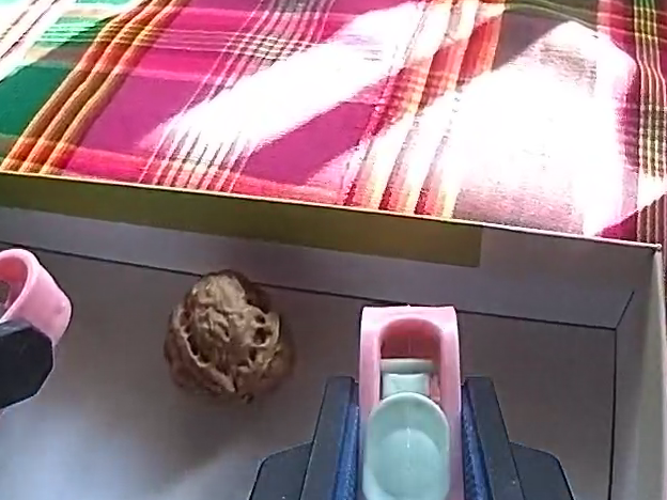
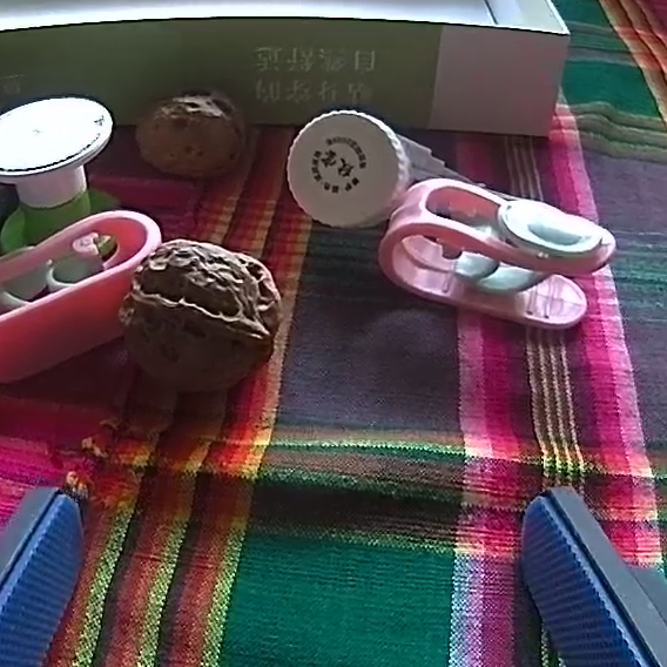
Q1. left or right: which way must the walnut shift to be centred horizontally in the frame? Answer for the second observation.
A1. right

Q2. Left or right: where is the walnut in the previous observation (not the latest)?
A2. left

